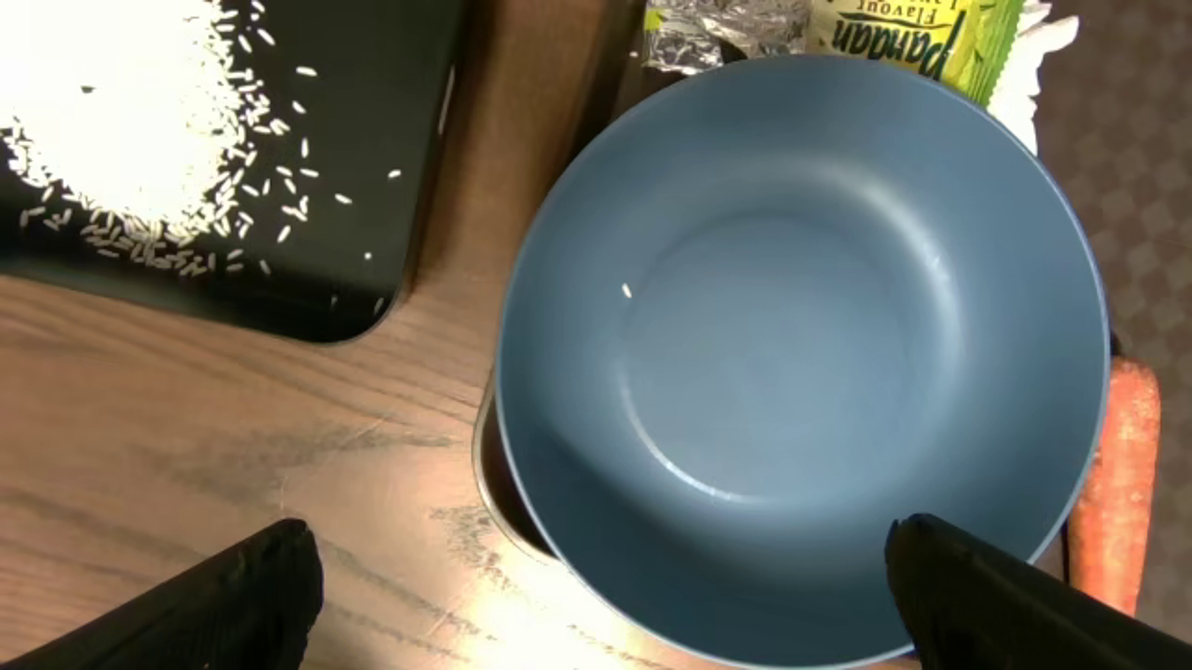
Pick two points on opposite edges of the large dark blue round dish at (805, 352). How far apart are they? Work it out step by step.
Physical size ~ 20.0 cm
Edges: (498, 362), (1107, 362)
Apparent size = 1107 - 498 = 609 px
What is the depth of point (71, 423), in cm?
23.8
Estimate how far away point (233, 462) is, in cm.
24.1
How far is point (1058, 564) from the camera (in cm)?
25.0
